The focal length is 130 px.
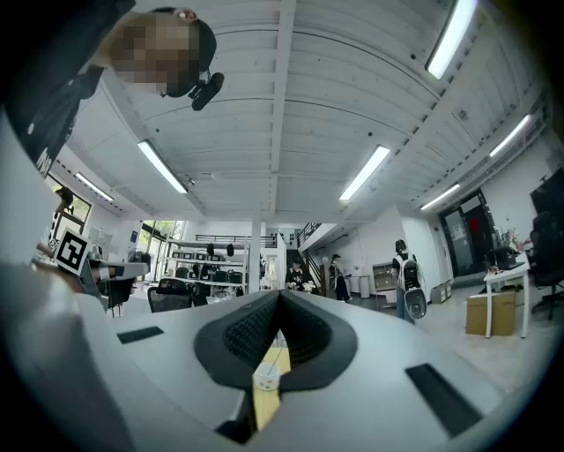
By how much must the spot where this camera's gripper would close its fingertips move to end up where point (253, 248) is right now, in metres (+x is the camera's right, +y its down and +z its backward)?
(-0.676, 0.554, -3.056)

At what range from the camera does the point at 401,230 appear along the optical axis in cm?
281.4

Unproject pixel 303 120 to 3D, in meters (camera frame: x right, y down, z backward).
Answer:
(0.275, -1.280, -1.399)

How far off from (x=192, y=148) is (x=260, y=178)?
4.140ft

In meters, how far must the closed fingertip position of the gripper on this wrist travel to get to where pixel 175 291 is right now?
1.738

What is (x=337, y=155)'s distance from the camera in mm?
1892

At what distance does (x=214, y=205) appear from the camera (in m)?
3.271

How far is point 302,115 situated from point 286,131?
12.06 inches

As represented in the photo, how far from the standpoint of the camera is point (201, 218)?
345.1cm

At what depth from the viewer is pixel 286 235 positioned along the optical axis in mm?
8149

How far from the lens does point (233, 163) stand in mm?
2046

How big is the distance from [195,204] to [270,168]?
2.141 m

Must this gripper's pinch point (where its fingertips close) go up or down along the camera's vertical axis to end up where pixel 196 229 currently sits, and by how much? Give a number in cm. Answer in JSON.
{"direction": "down", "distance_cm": 33.7}

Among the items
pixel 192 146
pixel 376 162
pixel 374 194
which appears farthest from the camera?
pixel 374 194

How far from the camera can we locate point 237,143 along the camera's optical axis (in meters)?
1.688

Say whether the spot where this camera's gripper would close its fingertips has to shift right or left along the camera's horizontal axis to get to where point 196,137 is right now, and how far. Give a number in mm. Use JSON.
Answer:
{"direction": "left", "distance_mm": 1182}

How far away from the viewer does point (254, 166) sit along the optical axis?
6.991 ft

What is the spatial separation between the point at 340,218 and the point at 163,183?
15.072 feet

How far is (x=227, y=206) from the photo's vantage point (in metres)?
3.327

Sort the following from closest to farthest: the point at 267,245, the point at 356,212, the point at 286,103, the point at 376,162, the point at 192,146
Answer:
the point at 286,103 → the point at 376,162 → the point at 192,146 → the point at 356,212 → the point at 267,245

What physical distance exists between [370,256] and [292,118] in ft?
14.541

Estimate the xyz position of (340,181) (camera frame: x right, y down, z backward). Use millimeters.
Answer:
(1187, -845, -2472)

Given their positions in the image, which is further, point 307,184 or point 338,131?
point 307,184

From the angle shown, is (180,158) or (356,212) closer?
(180,158)

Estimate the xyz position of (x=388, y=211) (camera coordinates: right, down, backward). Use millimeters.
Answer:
(3091, -351, -3239)

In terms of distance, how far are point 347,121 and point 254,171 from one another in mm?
1645
